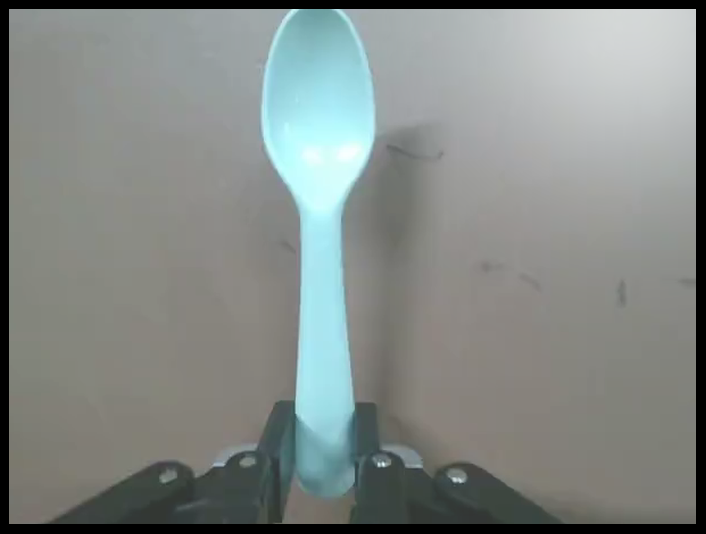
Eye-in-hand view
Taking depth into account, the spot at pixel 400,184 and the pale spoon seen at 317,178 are 38 mm apart.
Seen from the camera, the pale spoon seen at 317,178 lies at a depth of 130 mm.
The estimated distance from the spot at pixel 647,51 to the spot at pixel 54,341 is 271 mm.
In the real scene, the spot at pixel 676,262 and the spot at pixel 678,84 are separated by 53 mm, point to point.
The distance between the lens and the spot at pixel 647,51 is 130 mm.
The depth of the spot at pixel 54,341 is 217 mm.
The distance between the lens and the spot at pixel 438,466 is 166 mm.
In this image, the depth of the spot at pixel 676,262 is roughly 135 mm.
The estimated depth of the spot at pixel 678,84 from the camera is 129 mm.
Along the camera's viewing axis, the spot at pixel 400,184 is 157 mm out.
